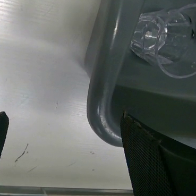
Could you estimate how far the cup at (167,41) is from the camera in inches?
Roughly 13.2 inches
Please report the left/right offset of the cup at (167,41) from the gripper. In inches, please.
6.3 inches right
